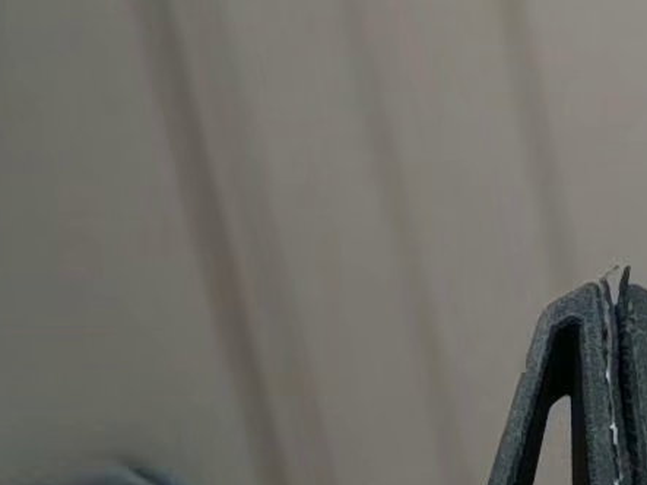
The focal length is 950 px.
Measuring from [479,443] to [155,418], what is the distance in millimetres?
304

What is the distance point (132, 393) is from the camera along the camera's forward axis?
877mm

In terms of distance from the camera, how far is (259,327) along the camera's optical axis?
802 mm

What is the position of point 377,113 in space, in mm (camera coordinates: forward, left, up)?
(727, -43, 95)

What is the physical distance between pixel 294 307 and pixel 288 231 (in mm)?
61

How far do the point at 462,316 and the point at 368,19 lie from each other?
0.228 metres

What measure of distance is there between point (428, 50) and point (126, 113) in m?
0.274

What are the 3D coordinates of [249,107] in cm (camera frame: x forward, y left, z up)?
(78.3, 5.3, 10.3)

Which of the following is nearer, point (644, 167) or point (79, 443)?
point (644, 167)

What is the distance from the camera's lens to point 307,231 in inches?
30.27

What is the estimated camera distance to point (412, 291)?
729mm

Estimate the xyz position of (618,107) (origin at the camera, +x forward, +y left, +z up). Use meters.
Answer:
(0.634, -0.201, 0.093)

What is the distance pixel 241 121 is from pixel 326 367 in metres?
0.204

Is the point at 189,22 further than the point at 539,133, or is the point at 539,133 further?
the point at 189,22

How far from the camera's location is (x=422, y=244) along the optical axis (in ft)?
2.363

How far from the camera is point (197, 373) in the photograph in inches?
33.02

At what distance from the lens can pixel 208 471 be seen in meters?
0.845

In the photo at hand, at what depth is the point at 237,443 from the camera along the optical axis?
32.49 inches

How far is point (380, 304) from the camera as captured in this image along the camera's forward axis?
744 mm

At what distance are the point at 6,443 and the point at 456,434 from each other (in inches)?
18.26
